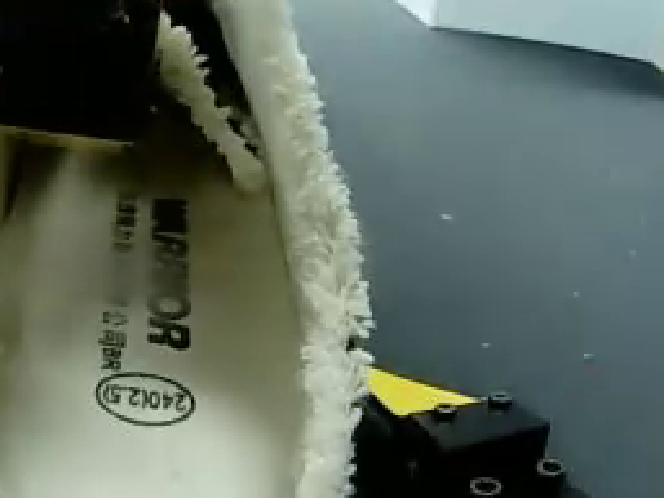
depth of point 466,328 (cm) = 16.0
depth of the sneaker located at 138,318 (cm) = 10.5
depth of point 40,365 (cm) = 8.9
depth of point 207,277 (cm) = 11.8
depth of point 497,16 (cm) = 37.6
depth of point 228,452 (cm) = 8.7
